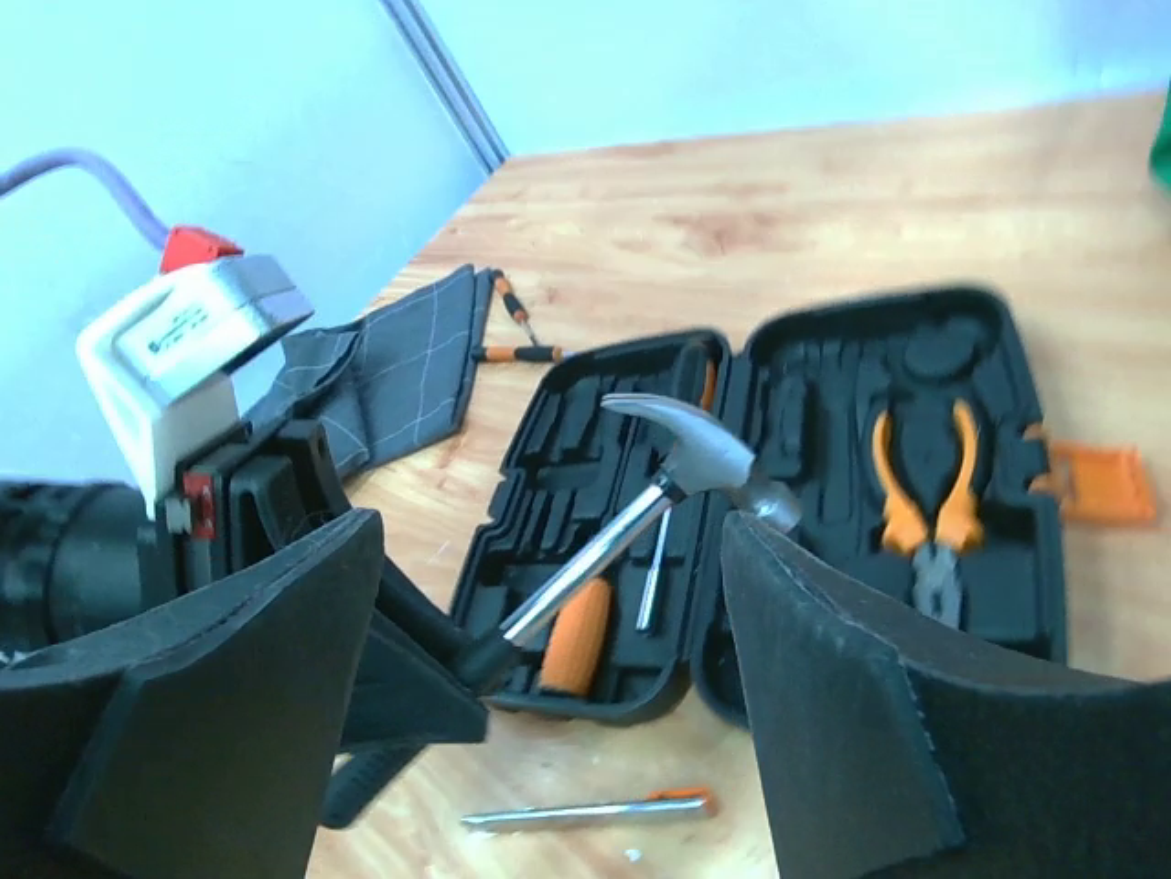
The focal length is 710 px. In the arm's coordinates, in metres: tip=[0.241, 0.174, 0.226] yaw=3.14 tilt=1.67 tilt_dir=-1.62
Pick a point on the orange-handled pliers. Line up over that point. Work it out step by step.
Orange-handled pliers: pixel (937, 594)
Where the gripper would land: (787, 841)
Error right in the picture ≈ 0.087 m
Error up in the picture ≈ 0.076 m
Picture right, in the arm's axes = (cos(yaw), sin(yaw)) = (cos(3.14), sin(3.14)) = (-1.000, 0.002)
Picture up, in the arm's axes = (-sin(yaw), cos(yaw)) = (-0.002, -1.000)
Move = error right · picture right + error up · picture up = 0.087 · (-1.000, 0.002) + 0.076 · (-0.002, -1.000) = (-0.087, -0.076) m
New position = tip + move = (0.241, 0.174) + (-0.087, -0.076) = (0.154, 0.098) m
Length of the move = √((-0.087)² + (-0.076)²) = 0.116 m
Lined up already (within 0.02 m)? 0.116 ≥ 0.02, so no
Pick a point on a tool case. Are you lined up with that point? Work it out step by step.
Tool case: pixel (815, 376)
Where the gripper would land: (787, 841)
Error right in the picture ≈ 0.073 m
Error up in the picture ≈ 0.239 m
Picture right, in the arm's axes = (cos(yaw), sin(yaw)) = (cos(3.14), sin(3.14)) = (-1.000, 0.002)
Picture up, in the arm's axes = (-sin(yaw), cos(yaw)) = (-0.002, -1.000)
Move = error right · picture right + error up · picture up = 0.073 · (-1.000, 0.002) + 0.239 · (-0.002, -1.000) = (-0.073, -0.239) m
New position = tip + move = (0.241, 0.174) + (-0.073, -0.239) = (0.168, -0.065) m
Length of the move = √((-0.073)² + (-0.239)²) = 0.250 m
Lined up (within 0.02 m)? 0.250 ≥ 0.02, so no
